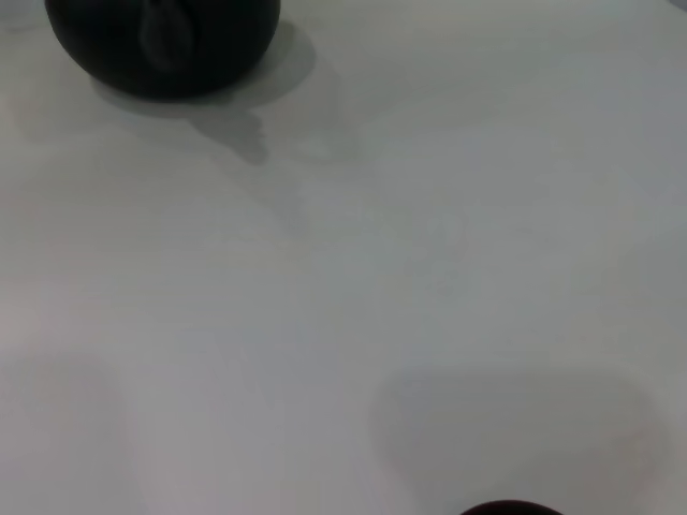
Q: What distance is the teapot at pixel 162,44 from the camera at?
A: 0.31 m
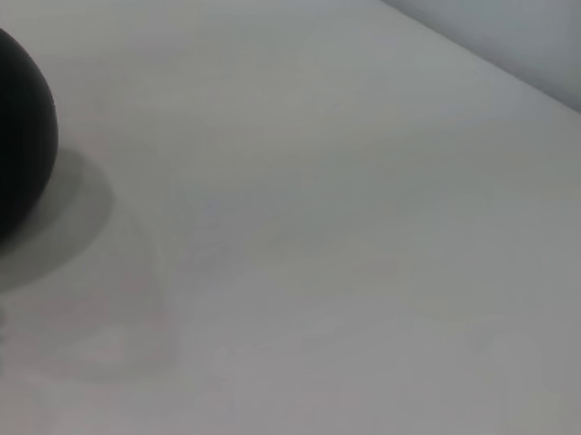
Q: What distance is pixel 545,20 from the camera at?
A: 0.46 m
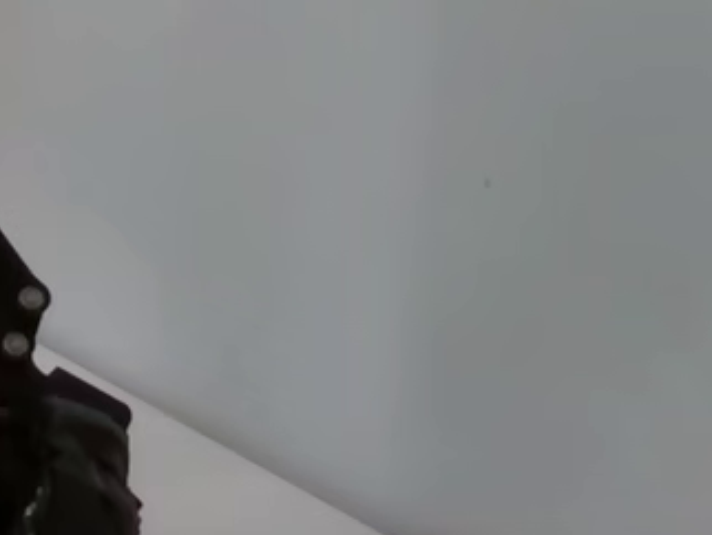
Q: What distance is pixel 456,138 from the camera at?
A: 0.45 m
